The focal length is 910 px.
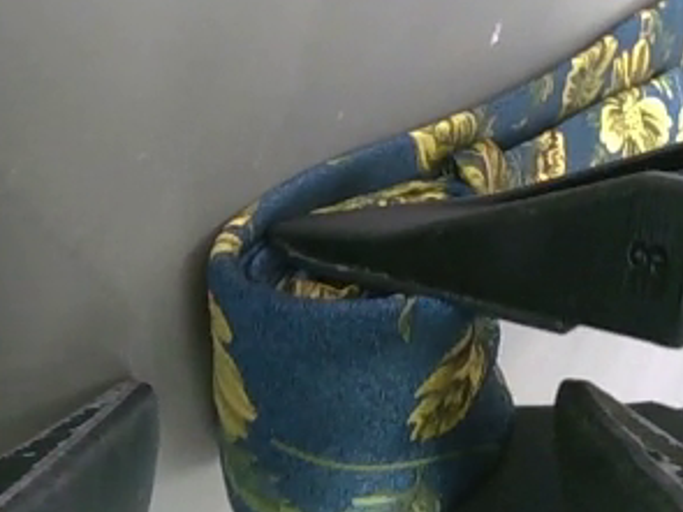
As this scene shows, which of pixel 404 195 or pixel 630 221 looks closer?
pixel 630 221

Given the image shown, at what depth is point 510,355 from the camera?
283 millimetres

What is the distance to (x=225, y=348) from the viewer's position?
150mm

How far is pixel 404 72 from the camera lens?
20.0 centimetres

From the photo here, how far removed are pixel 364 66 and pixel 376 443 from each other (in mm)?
82

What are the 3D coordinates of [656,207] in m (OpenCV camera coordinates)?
(0.041, -0.006, 0.118)

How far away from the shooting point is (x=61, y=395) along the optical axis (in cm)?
13.8

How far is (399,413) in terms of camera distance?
0.142 metres

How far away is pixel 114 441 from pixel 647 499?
0.068 meters

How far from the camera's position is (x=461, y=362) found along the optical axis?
14.6 cm

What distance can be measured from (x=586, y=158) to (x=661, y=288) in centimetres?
16.2

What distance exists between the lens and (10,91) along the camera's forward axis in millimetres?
120

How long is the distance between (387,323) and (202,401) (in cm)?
4.5

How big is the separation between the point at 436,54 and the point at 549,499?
4.17 inches

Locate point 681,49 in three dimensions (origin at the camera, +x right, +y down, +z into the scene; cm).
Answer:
(13.6, -8.2, 35.7)

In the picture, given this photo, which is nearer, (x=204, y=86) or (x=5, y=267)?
(x=5, y=267)

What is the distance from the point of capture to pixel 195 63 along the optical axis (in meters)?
0.147

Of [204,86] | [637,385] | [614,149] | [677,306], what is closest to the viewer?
[677,306]

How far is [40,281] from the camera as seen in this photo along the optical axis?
5.13 inches

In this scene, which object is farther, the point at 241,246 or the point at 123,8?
the point at 241,246

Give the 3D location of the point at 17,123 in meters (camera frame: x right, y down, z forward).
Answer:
(-0.043, -0.018, 0.122)

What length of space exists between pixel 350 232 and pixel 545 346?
0.173 meters

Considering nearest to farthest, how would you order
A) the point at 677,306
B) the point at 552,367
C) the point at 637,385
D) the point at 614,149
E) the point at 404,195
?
the point at 677,306
the point at 404,195
the point at 614,149
the point at 552,367
the point at 637,385
